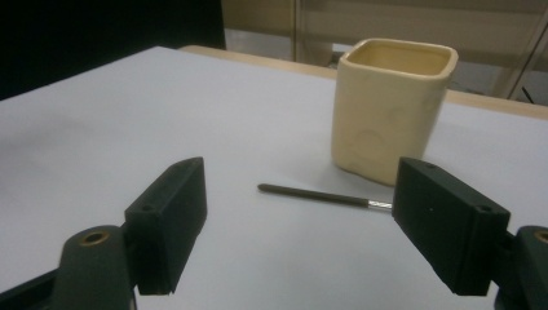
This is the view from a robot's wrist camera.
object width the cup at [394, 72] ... 8.0 cm.
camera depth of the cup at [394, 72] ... 20.1 cm.
